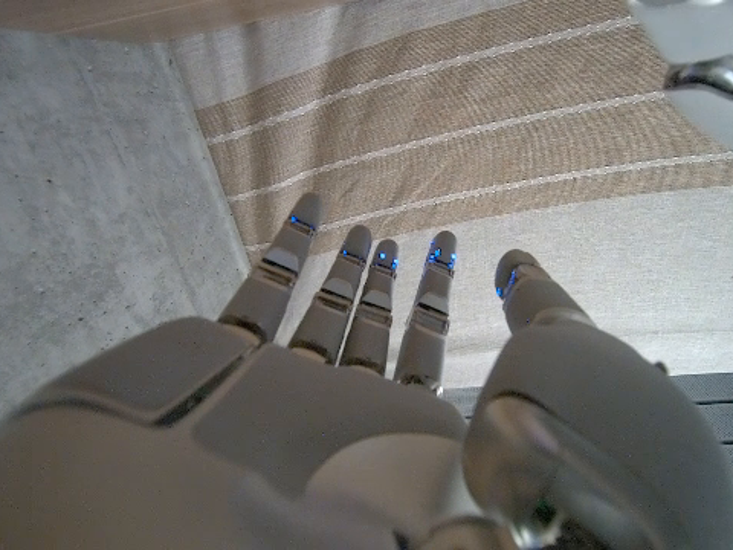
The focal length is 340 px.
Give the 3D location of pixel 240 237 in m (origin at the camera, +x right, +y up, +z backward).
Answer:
(-0.270, 0.074, -0.784)

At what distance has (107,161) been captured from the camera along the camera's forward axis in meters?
0.537

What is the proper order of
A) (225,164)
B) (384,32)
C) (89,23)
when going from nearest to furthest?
(89,23) → (384,32) → (225,164)

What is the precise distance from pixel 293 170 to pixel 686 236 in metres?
0.788

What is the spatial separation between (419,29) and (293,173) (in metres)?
0.324

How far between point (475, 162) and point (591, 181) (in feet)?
0.729

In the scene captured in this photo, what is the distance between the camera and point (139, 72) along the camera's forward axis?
610 millimetres

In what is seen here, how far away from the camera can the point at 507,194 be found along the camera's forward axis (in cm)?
64.2

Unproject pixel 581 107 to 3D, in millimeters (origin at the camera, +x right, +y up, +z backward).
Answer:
(373, 268, -559)

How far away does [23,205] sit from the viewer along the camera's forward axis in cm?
43.2

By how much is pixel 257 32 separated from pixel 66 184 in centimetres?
35.6

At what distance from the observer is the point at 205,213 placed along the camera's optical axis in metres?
0.731

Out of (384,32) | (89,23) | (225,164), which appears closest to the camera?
(89,23)

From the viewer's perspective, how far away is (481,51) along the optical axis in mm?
555

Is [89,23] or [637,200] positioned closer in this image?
[89,23]

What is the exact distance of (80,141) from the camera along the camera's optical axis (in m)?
0.502

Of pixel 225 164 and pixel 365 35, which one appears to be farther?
pixel 225 164

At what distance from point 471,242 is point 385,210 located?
18.9 centimetres

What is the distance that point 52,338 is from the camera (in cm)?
44.1

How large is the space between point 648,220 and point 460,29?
1.592 feet

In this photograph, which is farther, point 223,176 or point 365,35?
point 223,176

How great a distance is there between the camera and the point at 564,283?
0.697 m

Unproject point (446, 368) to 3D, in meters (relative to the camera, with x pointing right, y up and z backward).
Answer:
(0.209, -0.224, -0.846)
